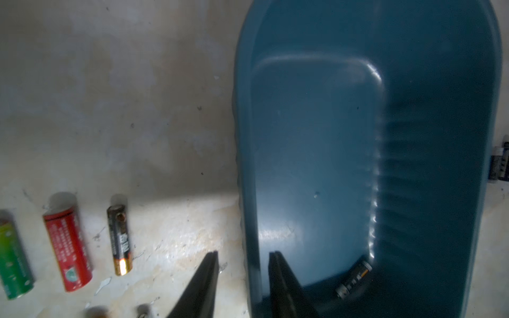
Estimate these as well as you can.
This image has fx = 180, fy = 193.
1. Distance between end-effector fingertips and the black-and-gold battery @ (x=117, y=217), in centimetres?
8.6 centimetres
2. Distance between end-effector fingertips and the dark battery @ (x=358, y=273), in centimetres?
14.0 centimetres
